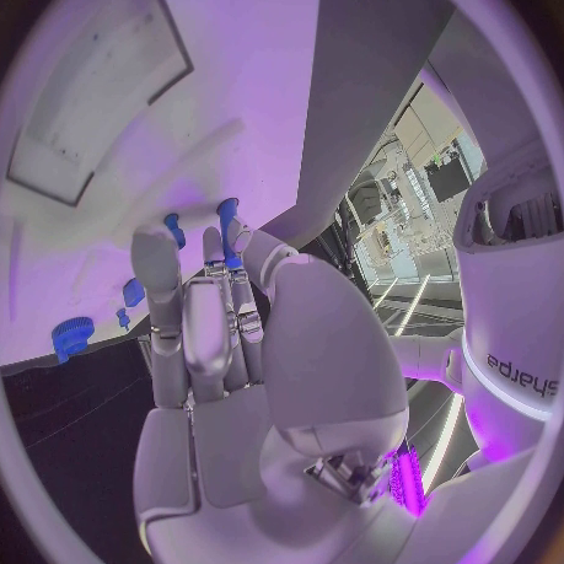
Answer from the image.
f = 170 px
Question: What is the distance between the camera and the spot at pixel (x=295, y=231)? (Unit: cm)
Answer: about 40.3 cm

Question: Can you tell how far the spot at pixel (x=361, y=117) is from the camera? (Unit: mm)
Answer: about 133 mm

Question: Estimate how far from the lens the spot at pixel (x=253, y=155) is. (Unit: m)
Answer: about 0.113 m

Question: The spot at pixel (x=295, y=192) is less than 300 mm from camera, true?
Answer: yes

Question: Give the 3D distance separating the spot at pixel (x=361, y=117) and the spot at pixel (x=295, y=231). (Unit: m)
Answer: about 0.278 m

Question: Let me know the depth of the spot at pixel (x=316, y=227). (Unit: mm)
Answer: about 517 mm

